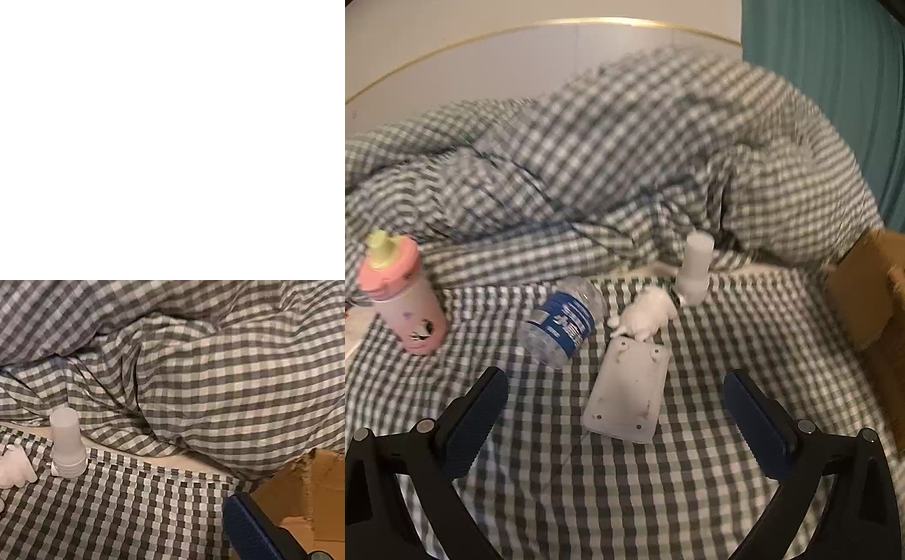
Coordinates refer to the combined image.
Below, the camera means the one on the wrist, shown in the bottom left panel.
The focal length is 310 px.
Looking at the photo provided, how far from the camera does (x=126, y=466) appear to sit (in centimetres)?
40.8

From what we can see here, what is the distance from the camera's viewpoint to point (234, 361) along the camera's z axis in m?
0.342

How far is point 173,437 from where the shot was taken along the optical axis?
0.392 meters

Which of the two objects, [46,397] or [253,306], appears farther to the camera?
[46,397]

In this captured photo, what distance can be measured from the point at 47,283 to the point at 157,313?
0.129 m

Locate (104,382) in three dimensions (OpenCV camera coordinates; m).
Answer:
(-0.089, -0.049, 0.395)

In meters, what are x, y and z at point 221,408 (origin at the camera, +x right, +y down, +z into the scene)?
(0.057, -0.012, 0.353)

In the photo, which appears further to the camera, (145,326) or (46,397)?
(46,397)

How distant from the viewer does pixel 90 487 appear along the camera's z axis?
0.370 metres

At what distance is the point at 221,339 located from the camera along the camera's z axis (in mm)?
343

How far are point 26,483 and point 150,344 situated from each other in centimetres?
22.8

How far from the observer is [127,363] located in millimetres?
360

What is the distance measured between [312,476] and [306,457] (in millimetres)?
33

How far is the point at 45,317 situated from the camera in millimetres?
319

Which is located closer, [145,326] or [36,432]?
[145,326]

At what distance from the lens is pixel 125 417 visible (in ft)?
1.482

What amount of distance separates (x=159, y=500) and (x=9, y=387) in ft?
0.849
